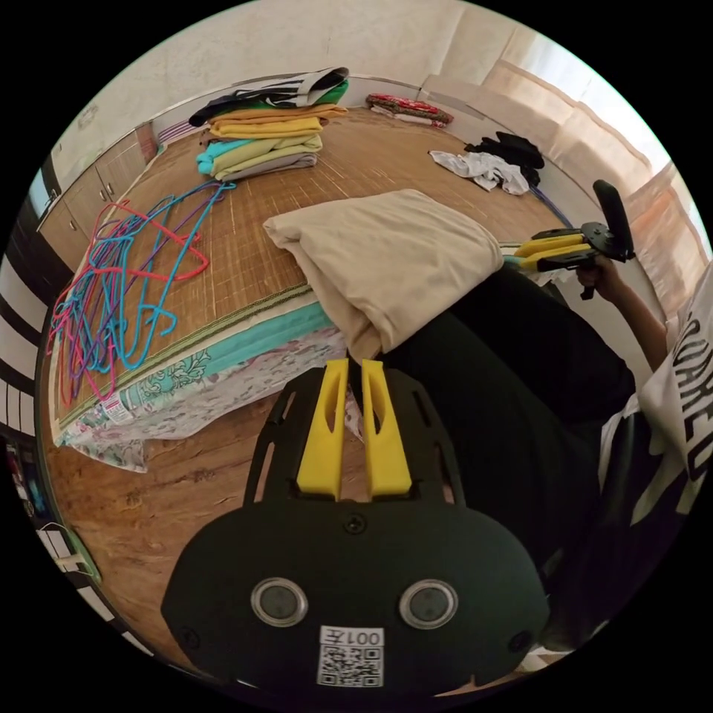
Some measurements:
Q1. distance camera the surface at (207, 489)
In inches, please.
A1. The camera is 24.4in from the surface at (207, 489).

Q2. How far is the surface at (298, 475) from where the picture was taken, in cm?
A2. 6.3cm, roughly.

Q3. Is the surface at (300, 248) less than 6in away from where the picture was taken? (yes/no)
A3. no

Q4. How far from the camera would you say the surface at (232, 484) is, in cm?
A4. Estimated at 64.9cm.

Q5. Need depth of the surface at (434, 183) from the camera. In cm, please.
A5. Roughly 43.3cm.

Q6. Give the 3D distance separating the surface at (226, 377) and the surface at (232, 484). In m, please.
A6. Best guess: 0.671m.

